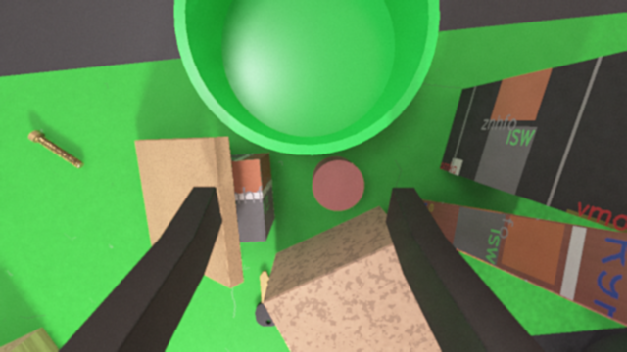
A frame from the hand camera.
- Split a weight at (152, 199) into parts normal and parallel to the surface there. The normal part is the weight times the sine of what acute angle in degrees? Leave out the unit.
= 50
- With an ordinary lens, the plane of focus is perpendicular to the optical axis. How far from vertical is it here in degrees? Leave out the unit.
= 80
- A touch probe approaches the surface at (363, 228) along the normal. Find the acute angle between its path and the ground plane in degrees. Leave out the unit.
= 0
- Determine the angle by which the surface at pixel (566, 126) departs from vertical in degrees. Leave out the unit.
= 0
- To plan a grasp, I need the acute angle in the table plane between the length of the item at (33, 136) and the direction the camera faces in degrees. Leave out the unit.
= 51
